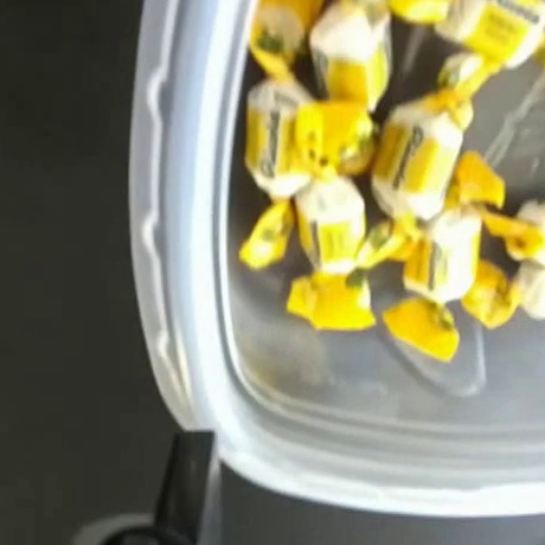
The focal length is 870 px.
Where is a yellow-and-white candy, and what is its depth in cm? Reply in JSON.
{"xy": [351, 33], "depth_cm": 17.1}
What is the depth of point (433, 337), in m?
0.223
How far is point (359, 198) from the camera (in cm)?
19.5
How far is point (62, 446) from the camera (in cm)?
23.2
